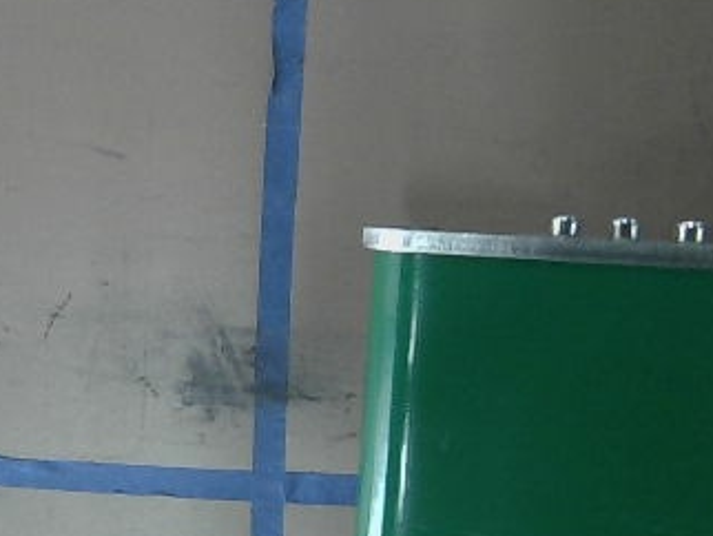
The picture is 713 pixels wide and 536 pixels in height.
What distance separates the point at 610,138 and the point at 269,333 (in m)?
0.116

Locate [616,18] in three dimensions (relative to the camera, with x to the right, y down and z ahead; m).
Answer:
(0.074, -0.071, 0.312)

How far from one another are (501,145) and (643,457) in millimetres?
108

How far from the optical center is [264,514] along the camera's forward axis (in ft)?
1.053

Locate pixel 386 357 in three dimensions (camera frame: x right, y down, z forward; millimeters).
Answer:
(7, 22, 248)

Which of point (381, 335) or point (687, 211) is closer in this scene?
point (381, 335)

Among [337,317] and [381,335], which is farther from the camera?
[337,317]

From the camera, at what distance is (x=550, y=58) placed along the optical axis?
1.025ft

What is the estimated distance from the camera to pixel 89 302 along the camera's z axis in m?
0.318

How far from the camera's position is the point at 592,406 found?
0.809 ft

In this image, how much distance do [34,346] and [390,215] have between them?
12.0 centimetres

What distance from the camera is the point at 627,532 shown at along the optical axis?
24.9cm

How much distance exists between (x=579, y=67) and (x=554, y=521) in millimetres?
136

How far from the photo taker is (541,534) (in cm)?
24.8

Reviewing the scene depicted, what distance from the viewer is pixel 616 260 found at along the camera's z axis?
24.5 centimetres

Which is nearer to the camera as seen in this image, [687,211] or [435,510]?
[435,510]

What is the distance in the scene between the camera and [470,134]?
31.4 centimetres

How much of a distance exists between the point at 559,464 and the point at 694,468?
0.102 ft

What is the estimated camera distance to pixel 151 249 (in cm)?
31.7

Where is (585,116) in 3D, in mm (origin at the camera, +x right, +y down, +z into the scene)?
(66, -44, 313)

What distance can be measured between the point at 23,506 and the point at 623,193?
0.693 ft
